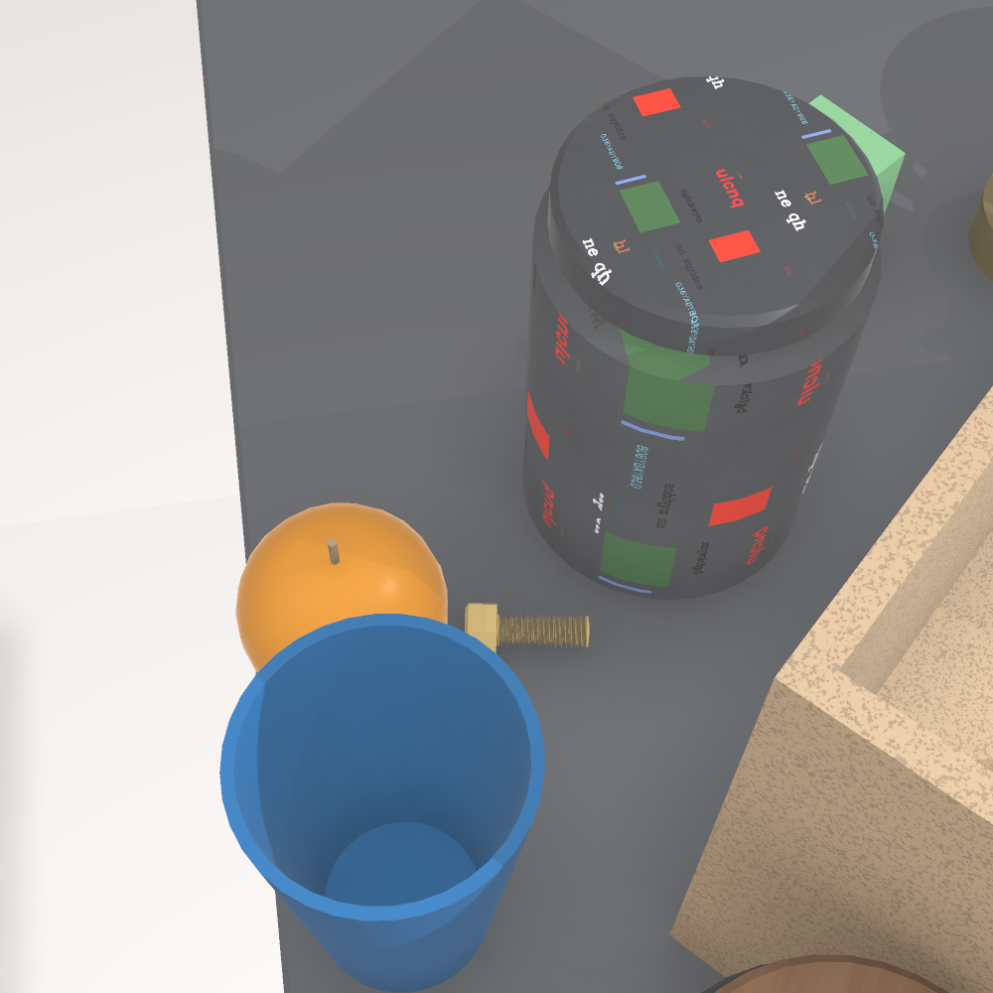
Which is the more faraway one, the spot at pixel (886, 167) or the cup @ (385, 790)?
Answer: The spot at pixel (886, 167)
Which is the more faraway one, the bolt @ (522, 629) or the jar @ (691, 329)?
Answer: The bolt
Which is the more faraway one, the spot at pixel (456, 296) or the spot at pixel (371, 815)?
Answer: The spot at pixel (456, 296)
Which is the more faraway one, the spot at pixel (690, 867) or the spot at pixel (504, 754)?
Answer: The spot at pixel (690, 867)
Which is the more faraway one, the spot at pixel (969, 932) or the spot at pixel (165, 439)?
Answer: The spot at pixel (165, 439)
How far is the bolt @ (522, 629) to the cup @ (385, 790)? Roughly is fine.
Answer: Roughly 7cm
